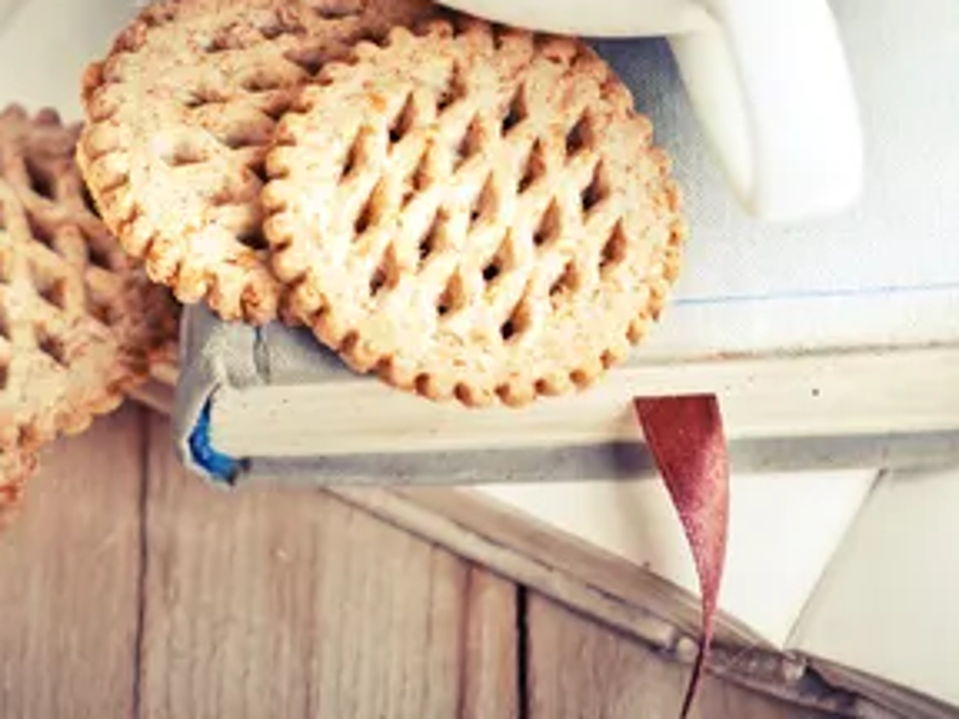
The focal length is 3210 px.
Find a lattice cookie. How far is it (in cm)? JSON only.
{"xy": [474, 214], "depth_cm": 45.8}
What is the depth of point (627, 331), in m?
0.46
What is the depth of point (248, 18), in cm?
47.5
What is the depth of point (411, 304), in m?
0.45
